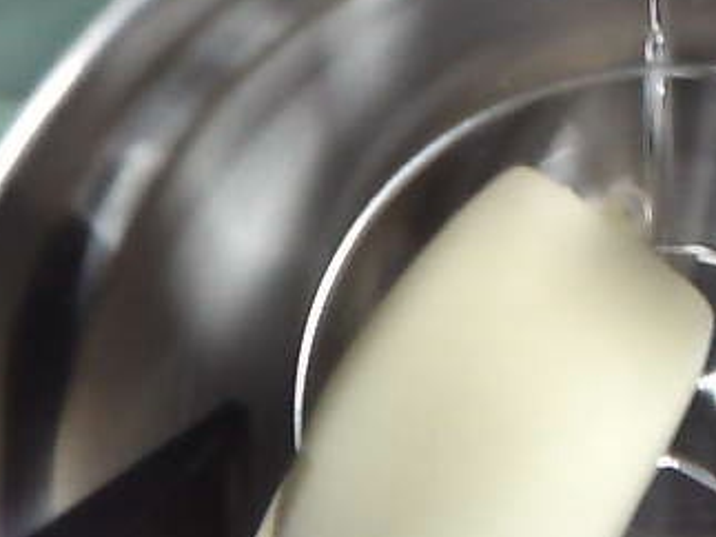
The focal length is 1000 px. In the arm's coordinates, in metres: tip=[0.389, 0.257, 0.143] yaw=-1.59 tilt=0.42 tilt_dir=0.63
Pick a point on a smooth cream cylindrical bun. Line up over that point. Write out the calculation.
Smooth cream cylindrical bun: pixel (484, 529)
Going straight down, the gripper lands at: (486, 435)
Error right in the picture ≈ 0.004 m
Error up in the picture ≈ -0.005 m
Picture right, in the arm's axes = (cos(yaw), sin(yaw)) = (cos(-1.59), sin(-1.59)) = (-0.019, -1.000)
Picture up, in the arm's axes = (-sin(yaw), cos(yaw)) = (1.000, -0.019)
Move = error right · picture right + error up · picture up = 0.004 · (-0.019, -1.000) + (-0.005) · (1.000, -0.019) = (-0.005, -0.004) m
New position = tip + move = (0.389, 0.257) + (-0.005, -0.004) = (0.384, 0.253) m
Length of the move = √((-0.005)² + (-0.004)²) = 0.006 m
Lined up to begin with (within 0.02 m)? 0.006 < 0.02, so yes
